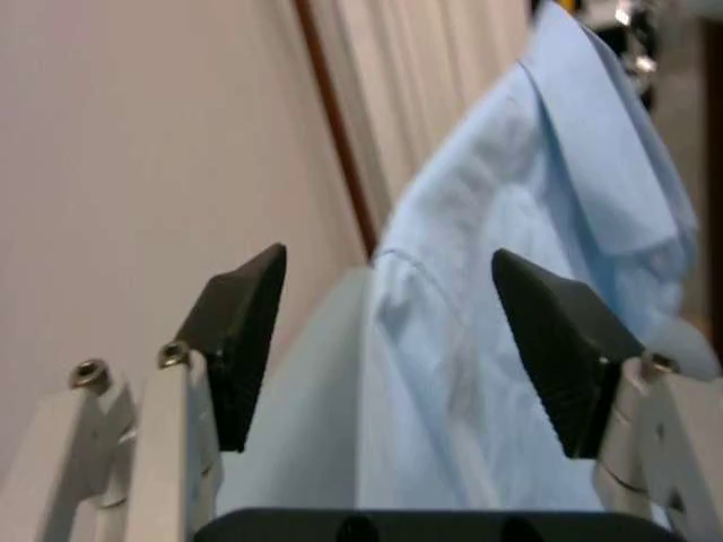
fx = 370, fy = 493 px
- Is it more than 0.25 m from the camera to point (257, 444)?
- Yes
